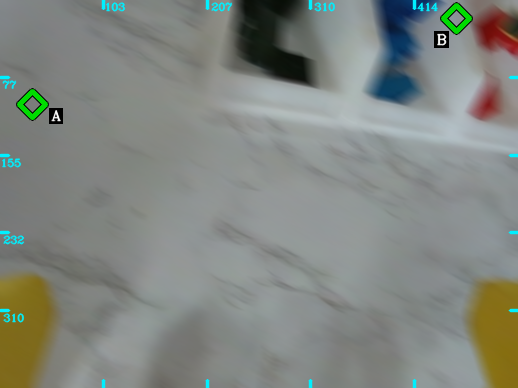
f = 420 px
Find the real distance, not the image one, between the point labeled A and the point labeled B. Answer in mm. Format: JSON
{"value_mm": 359}
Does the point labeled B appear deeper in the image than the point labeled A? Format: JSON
{"value": true}
